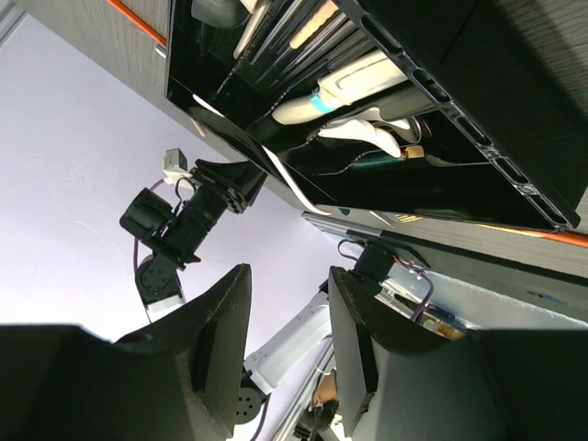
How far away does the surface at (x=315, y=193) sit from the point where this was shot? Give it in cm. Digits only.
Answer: 42
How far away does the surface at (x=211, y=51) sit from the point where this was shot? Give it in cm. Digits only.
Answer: 32
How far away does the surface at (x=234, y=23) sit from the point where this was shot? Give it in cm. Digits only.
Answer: 19
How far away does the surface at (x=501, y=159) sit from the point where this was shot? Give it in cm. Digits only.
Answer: 15
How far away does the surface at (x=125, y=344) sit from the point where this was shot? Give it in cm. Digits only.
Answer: 4
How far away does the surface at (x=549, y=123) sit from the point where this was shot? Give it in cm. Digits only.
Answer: 16
